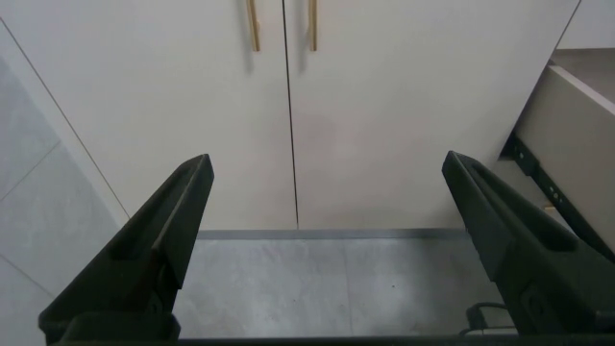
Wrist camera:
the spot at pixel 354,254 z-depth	834 mm
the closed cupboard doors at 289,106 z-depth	539 mm
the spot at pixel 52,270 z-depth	576 mm
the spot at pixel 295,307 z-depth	737 mm
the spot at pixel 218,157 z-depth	613 mm
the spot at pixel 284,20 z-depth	444 mm
